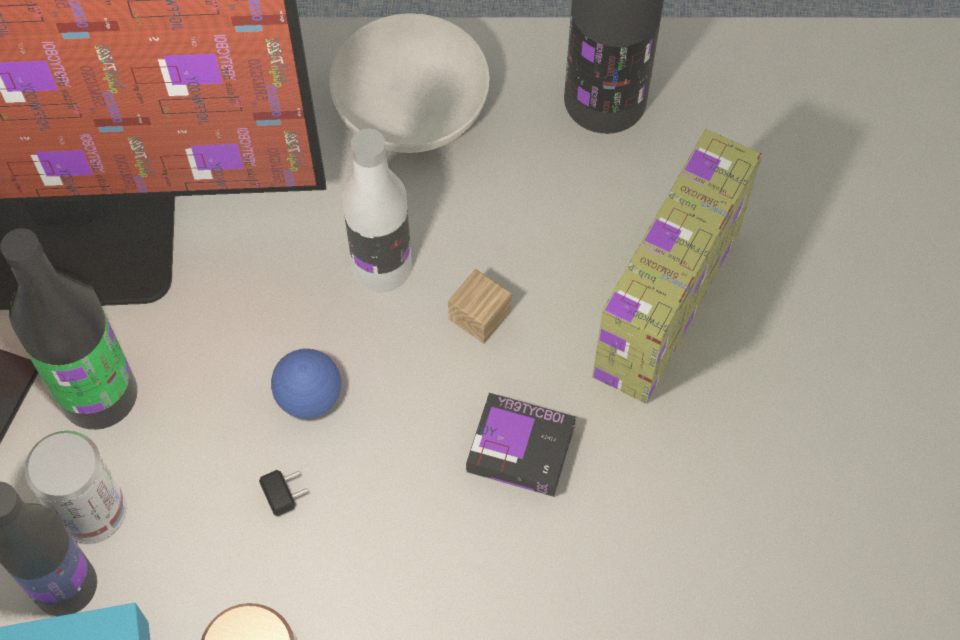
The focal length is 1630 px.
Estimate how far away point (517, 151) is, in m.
1.70
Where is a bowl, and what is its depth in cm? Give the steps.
Location: (410, 81)
Edges: (342, 45), (476, 116)
Size in pixels = sqrt((476 - 342)^2 + (116 - 45)^2) = 152 px
Actual size: about 16.0 cm
Depth = focal length * actual size / size in pixels = 1630 * 16.0 / 152 = 171.6 cm
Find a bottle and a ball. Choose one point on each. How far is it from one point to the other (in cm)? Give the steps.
Bottle: pixel (68, 337), depth: about 139.2 cm
Ball: pixel (306, 383), depth: about 151.2 cm
Difference in the image plane: about 19.6 cm
Depth difference = 151.2 - 139.2 = 12.0 cm
Distance = sqrt(difference in the image plane^2 + depth difference^2) = sqrt(19.6^2 + 12.0^2) = 23.0 cm
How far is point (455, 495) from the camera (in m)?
1.53
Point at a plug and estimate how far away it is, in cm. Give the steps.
Location: (279, 491)
Edges: (276, 470), (293, 509)
Size in pixels = sqrt((293 - 276)^2 + (509 - 470)^2) = 43 px
Actual size: about 4.0 cm
Depth = focal length * actual size / size in pixels = 1630 * 4.0 / 43 = 151.6 cm
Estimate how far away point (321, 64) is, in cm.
174.5
